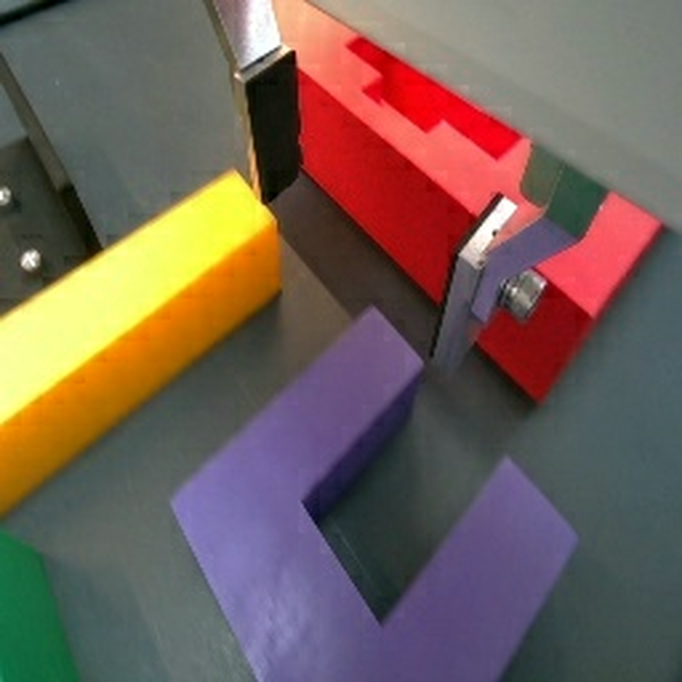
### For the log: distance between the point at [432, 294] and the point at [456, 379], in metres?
0.036 metres

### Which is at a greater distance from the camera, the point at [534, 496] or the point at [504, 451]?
The point at [504, 451]

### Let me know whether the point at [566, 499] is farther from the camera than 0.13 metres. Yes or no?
Yes

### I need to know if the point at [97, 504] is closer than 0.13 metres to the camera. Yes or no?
No

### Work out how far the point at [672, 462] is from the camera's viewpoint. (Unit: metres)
0.182 metres

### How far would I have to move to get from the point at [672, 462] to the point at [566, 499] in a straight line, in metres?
0.053 metres

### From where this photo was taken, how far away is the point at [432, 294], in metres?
0.214 metres

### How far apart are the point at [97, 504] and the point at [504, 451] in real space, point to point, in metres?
0.176 metres

